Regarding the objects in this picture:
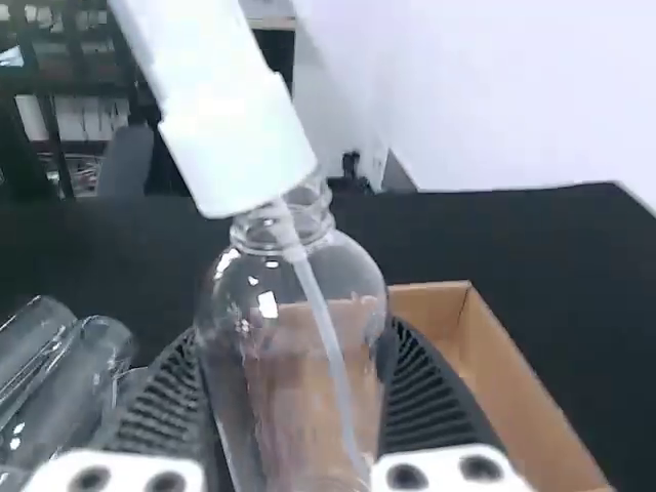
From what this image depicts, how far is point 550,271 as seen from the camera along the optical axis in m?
0.382

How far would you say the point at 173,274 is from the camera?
0.359m

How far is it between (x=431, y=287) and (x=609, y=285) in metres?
0.163

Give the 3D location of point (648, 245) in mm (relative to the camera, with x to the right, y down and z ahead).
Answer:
(286, 3, 409)

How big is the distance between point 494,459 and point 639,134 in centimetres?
55.6

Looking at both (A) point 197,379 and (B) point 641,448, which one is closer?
(A) point 197,379

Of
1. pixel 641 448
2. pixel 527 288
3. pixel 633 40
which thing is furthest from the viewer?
pixel 633 40

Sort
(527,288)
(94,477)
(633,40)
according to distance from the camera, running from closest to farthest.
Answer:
(94,477) < (527,288) < (633,40)

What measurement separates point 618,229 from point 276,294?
433 mm

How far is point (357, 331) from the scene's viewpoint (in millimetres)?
103

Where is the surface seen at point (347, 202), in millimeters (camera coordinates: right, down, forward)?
(25, -39, 456)

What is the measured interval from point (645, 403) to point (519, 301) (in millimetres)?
100

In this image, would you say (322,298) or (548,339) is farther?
(548,339)

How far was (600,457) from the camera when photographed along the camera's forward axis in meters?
0.260

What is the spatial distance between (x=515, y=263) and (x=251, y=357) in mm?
337

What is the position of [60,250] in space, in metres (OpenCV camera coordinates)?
(-0.211, 0.007, 0.376)

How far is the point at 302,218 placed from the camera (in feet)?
0.320

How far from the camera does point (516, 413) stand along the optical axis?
27.0 centimetres

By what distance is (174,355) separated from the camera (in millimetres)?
106

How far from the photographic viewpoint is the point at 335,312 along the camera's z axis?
100 mm

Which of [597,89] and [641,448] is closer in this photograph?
[641,448]

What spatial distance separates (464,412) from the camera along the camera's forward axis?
0.296 ft

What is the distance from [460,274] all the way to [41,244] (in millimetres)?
342
